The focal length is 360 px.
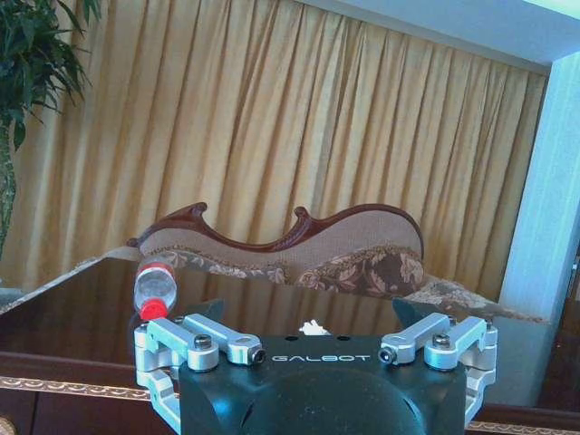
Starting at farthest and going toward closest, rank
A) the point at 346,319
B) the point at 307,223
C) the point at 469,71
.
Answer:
the point at 469,71 → the point at 307,223 → the point at 346,319

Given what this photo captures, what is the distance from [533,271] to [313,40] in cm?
211.6

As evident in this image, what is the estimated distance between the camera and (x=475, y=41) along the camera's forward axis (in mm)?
2379

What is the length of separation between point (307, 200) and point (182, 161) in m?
0.900

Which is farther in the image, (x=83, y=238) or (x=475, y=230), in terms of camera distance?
(x=475, y=230)

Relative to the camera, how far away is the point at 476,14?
81.41 inches

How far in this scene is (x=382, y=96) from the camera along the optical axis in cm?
263.6

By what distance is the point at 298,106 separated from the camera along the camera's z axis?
2506mm

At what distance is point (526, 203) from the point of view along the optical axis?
7.774 feet

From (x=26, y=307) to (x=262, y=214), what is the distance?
6.861 feet

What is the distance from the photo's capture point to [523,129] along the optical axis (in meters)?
2.837

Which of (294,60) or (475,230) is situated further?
(475,230)

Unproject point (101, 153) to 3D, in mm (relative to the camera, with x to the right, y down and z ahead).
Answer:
(-1246, -449, 2319)

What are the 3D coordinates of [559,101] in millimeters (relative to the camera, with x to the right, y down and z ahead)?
(1722, -774, 2276)

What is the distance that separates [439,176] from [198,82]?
74.71 inches

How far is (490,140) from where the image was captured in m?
2.826

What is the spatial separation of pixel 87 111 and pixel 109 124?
0.485 ft

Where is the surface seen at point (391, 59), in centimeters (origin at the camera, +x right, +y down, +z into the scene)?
(74.1, -120.4, 262.3)

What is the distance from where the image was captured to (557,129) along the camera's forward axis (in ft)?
7.396

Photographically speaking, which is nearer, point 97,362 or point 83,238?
point 97,362

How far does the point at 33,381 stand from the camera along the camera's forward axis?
1.241 feet

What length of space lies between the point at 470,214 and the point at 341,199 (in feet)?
3.622

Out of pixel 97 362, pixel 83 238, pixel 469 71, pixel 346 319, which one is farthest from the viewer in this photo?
pixel 469 71
